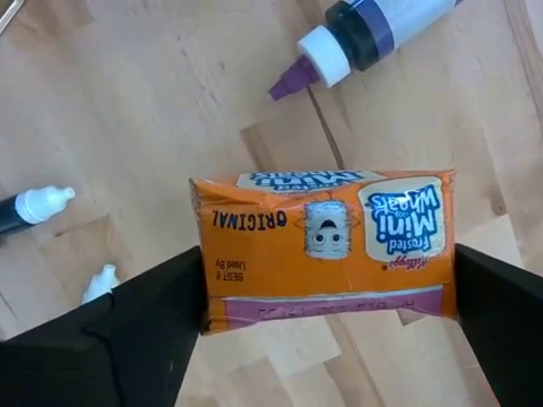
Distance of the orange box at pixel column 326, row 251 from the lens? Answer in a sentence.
The distance from the camera to the orange box at pixel column 326, row 251 is 8.7 centimeters.
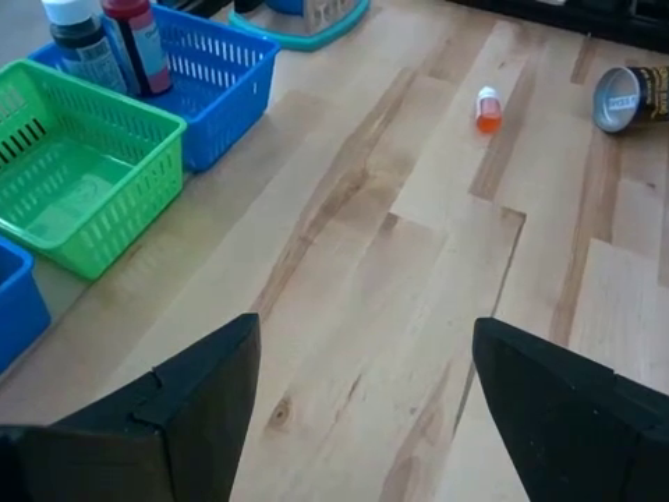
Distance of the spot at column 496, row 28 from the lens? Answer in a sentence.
The distance from the camera to the spot at column 496, row 28 is 46.8 centimeters.
